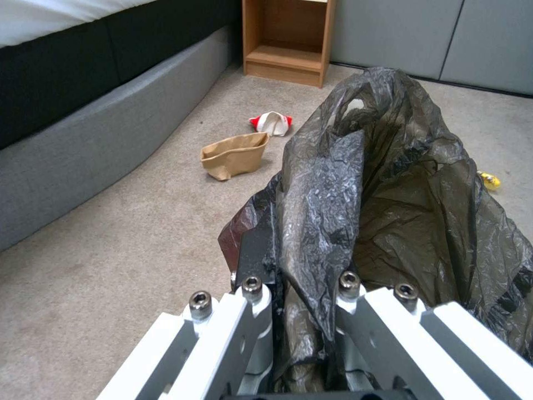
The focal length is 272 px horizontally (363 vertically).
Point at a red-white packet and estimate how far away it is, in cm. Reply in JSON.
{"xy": [270, 122], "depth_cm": 85.1}
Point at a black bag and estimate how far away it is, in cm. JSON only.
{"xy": [355, 184], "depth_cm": 13.3}
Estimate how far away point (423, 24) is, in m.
1.189
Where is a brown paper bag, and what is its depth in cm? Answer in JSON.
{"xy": [233, 157], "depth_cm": 73.0}
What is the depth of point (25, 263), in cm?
54.2
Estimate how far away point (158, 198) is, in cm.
67.7
